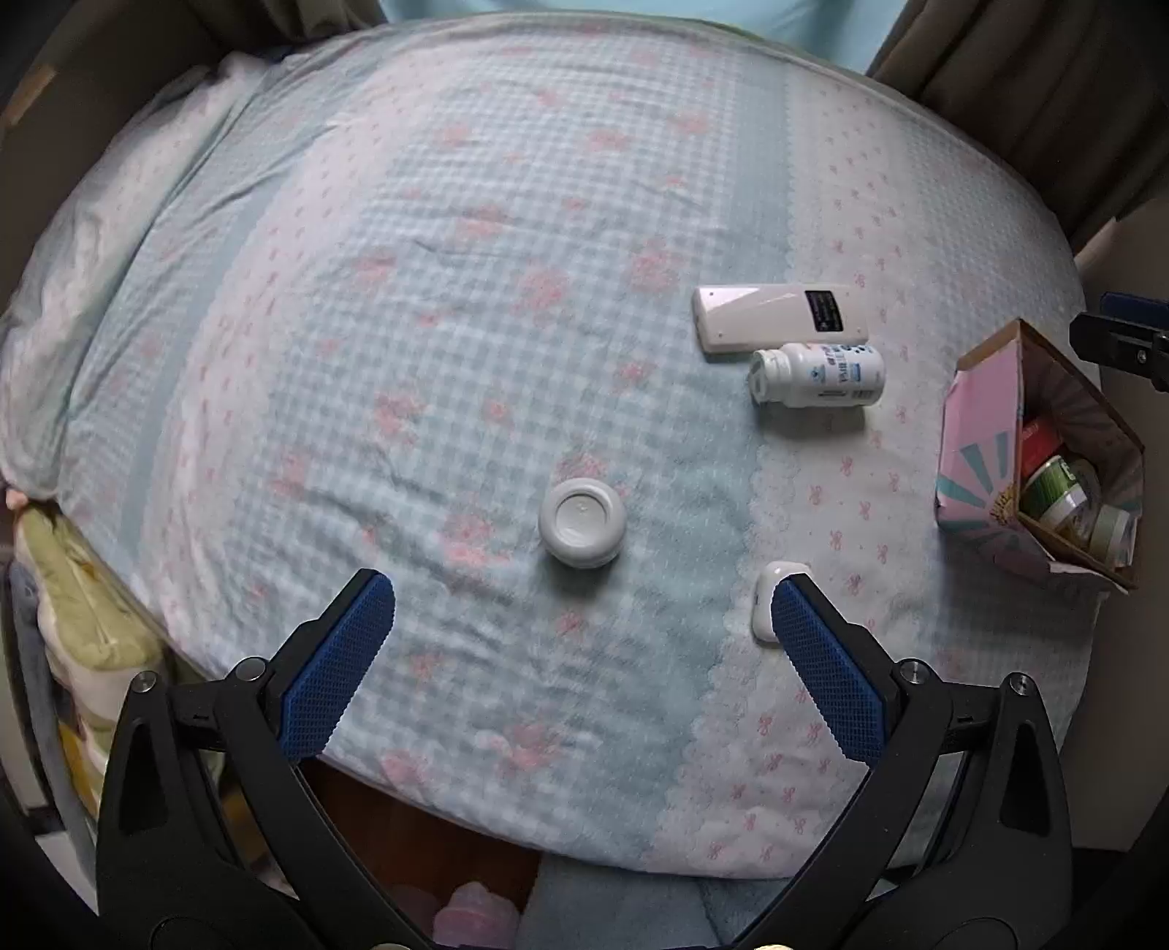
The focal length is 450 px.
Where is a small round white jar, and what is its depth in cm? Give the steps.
Position in the image: (582, 523)
Endpoints: (577, 568), (586, 478)
Apparent span = √((586 - 577)² + (568 - 478)²) = 90 px
Actual span ≈ 5.6 cm
Depth = focal length × actual span / apparent span = 450 × 5.6 / 90 = 28.0 cm
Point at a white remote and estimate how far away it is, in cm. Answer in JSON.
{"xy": [780, 319], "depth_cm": 32.4}
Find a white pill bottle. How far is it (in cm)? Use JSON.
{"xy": [817, 375], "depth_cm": 28.7}
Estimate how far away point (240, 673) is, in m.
0.064
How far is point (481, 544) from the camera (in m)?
0.305
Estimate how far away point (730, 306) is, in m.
0.328
